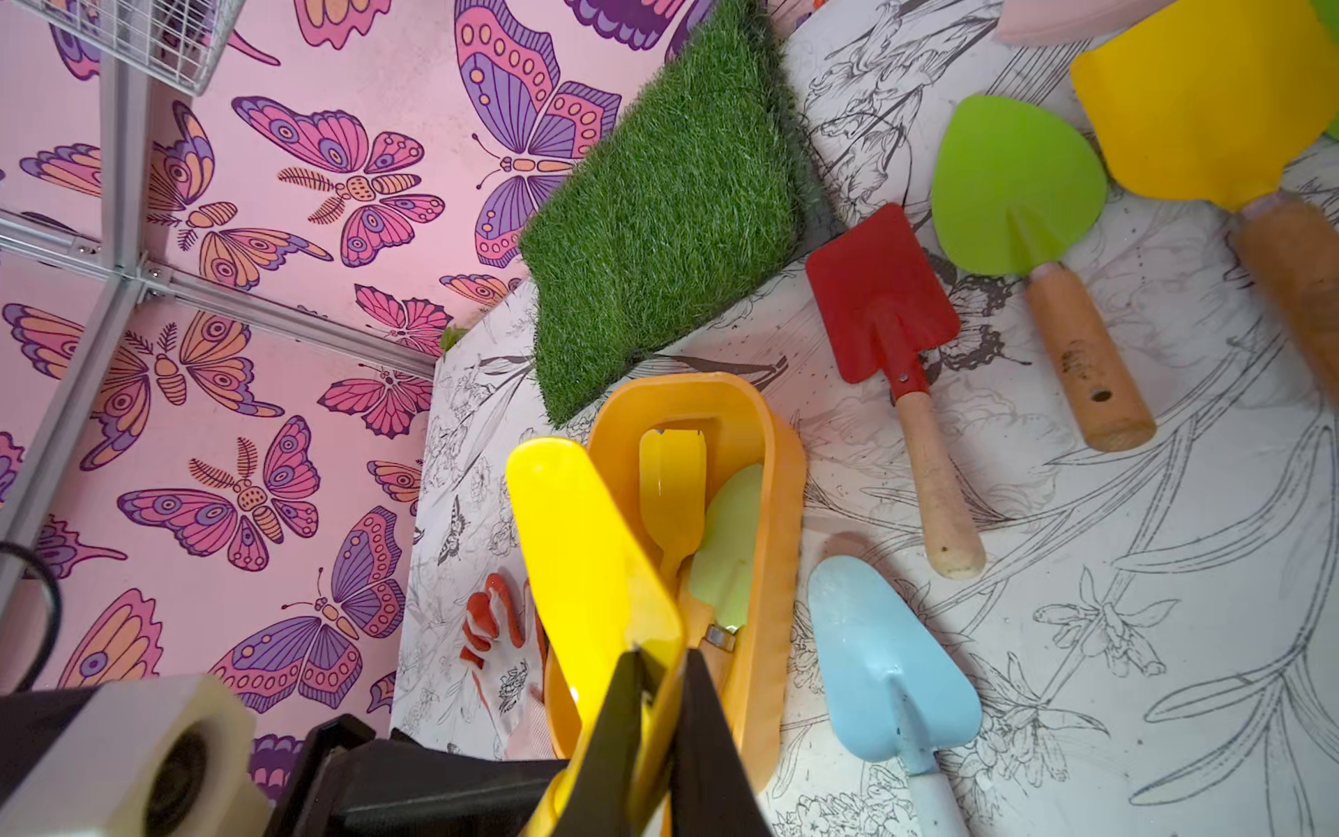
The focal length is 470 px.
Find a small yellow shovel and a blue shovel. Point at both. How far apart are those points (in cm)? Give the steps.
Small yellow shovel: at (670, 492), depth ~ 35.2 cm
Blue shovel: at (884, 674), depth ~ 24.5 cm
Offset across the image ~ 13.0 cm
Depth offset = 35.2 - 24.5 = 10.7 cm
Straight-line distance = sqrt(offset across the image**2 + depth offset**2) = sqrt(13.0**2 + 10.7**2) = 16.8 cm
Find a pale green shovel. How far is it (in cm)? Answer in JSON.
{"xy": [731, 543], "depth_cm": 31.8}
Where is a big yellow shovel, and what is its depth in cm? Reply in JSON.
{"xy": [1195, 94], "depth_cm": 20.3}
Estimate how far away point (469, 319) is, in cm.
79.1
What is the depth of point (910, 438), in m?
0.241
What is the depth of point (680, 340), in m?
0.412
